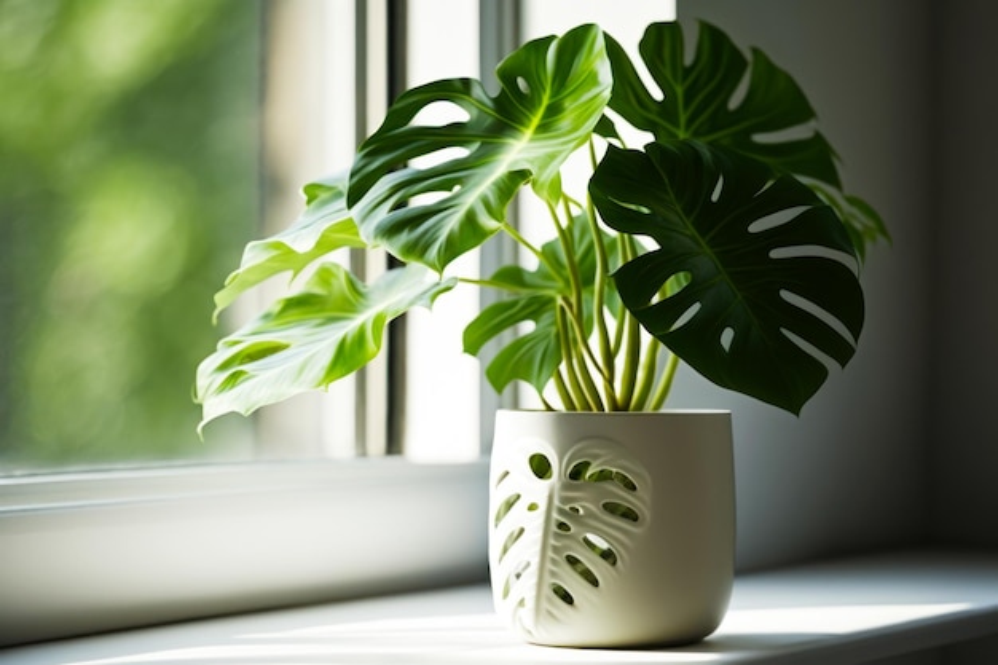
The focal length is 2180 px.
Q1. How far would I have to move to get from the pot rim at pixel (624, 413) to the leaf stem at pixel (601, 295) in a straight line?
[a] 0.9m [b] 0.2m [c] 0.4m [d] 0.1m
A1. d

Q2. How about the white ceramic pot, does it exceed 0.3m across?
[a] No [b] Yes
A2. a

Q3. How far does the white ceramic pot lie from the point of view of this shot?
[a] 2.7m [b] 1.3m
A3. b

